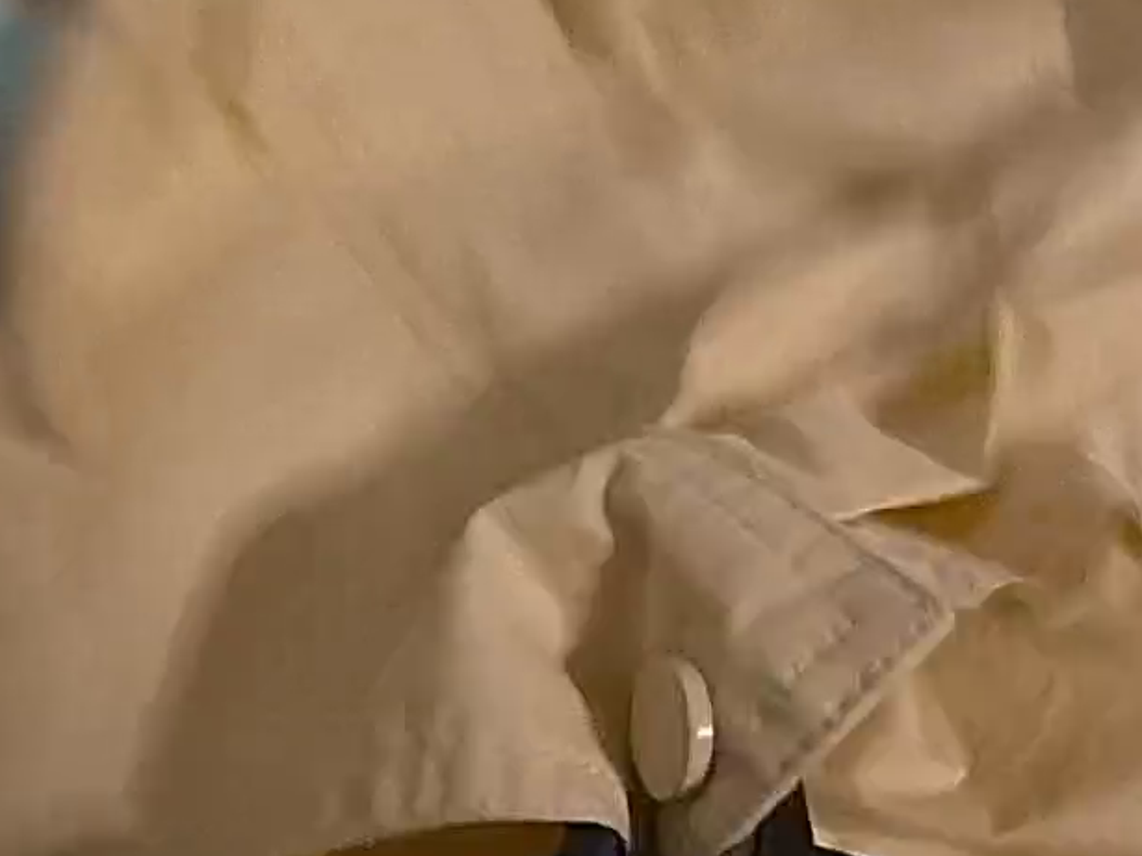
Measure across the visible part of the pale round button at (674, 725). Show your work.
Actual span ≈ 1.4 cm
Edges: (674, 658), (674, 801)
Span in the image = 801 − 658 = 143 px
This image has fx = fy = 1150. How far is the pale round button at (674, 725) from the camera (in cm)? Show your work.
Distance = focal length × actual span / span in the image = 1150 × 1.4 / 143 = 11.3 cm
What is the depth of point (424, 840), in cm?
10.3
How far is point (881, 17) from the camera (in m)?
0.240
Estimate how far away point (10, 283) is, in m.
0.156
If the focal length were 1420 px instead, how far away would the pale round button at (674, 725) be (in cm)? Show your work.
Distance = focal length × actual span / span in the image = 1420 × 1.4 / 143 = 13.9 cm
